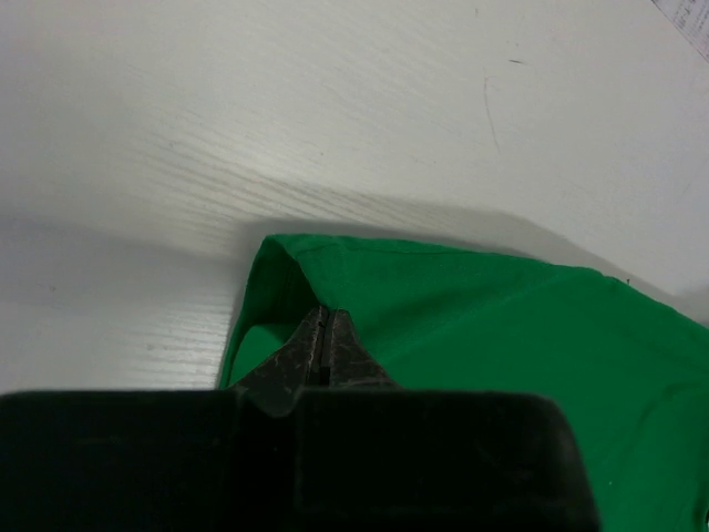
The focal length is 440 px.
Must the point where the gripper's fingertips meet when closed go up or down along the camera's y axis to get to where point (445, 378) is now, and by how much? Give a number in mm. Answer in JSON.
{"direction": "down", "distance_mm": 46}

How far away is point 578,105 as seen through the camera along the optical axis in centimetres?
26.3

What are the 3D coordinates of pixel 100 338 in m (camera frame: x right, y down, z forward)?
(-0.097, 0.027, 0.170)

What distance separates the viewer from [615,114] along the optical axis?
0.918 ft

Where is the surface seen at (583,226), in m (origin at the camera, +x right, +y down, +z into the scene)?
(0.159, -0.029, 0.289)

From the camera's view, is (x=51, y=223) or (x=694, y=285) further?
(x=694, y=285)

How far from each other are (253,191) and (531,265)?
0.177 meters

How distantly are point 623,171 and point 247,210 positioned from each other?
0.261m

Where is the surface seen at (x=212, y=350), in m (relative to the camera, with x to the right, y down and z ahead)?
(-0.059, 0.035, 0.191)

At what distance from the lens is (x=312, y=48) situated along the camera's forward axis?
0.183 metres

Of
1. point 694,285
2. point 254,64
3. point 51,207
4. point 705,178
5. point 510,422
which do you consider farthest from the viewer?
point 694,285

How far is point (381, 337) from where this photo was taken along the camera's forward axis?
22.1 centimetres

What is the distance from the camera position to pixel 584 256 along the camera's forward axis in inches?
11.68

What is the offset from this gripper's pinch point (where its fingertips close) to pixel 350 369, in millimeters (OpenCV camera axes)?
(6, 4, -58)

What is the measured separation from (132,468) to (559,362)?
1.090 feet

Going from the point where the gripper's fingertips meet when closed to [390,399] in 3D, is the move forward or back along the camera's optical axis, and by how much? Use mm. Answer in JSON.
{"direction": "back", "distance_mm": 115}

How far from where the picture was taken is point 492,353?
273mm

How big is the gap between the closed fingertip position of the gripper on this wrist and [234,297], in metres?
0.060

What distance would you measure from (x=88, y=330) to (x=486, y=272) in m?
0.202

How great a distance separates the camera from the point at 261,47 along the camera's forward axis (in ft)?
0.571

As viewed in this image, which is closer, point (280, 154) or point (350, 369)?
point (350, 369)

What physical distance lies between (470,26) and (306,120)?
10.2 centimetres

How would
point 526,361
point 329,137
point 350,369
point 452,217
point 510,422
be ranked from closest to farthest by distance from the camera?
point 510,422 → point 350,369 → point 329,137 → point 452,217 → point 526,361

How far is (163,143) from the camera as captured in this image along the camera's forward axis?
16.5cm

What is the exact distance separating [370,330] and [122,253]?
0.116m

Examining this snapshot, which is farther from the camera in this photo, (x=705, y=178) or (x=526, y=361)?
(x=705, y=178)

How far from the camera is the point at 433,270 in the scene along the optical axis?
23.3 cm
